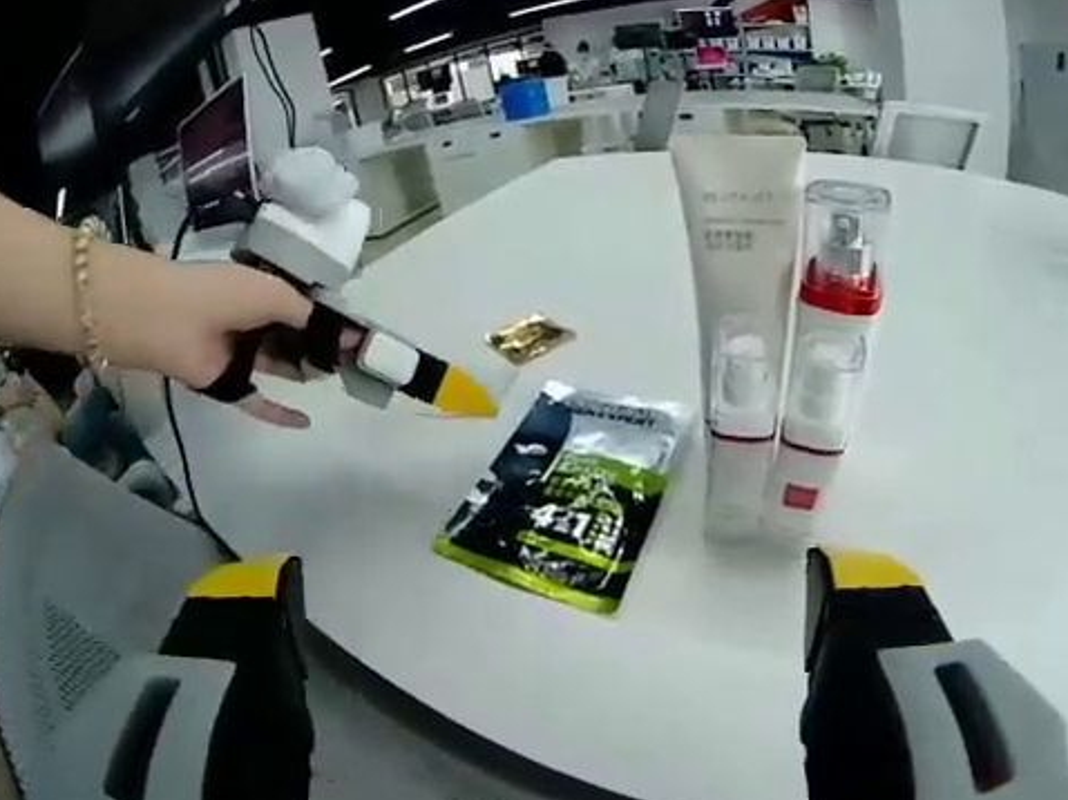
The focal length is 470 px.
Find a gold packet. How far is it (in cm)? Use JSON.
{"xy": [530, 338], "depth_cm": 43.1}
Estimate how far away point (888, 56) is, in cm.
171.7
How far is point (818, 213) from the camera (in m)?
0.17
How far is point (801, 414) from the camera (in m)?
0.16
